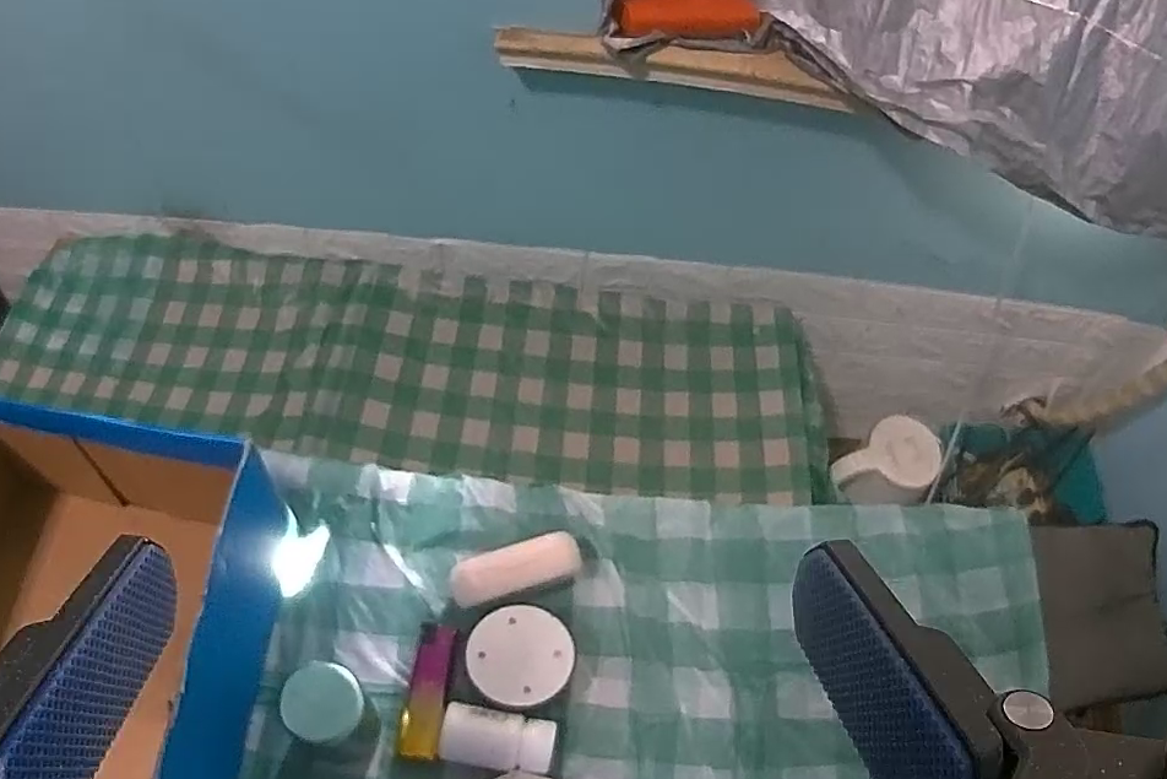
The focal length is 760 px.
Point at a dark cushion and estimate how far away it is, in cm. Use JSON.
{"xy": [1106, 607], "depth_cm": 73.9}
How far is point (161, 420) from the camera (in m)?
0.917
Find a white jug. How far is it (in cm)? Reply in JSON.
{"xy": [891, 455], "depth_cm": 96.1}
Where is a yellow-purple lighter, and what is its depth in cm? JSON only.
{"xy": [428, 687], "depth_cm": 37.7}
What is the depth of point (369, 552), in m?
0.440
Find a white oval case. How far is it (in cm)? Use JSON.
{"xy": [517, 568], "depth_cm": 39.7}
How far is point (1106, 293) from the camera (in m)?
0.843
